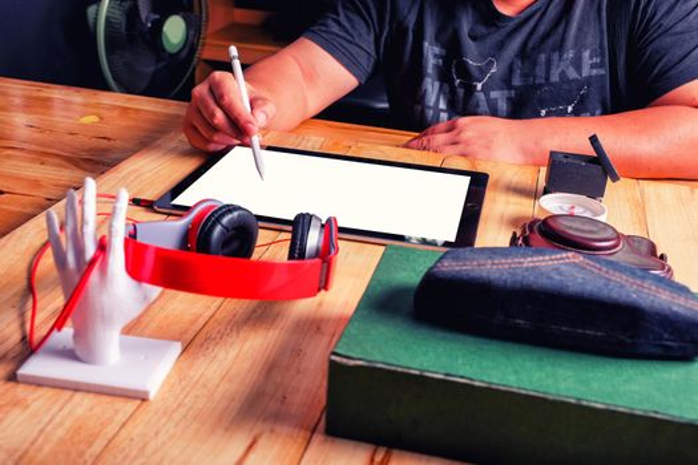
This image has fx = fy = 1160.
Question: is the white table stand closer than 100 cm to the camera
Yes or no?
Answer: Yes.

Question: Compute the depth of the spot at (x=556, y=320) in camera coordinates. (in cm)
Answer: 75.6 cm.

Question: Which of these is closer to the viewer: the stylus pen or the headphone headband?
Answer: The headphone headband.

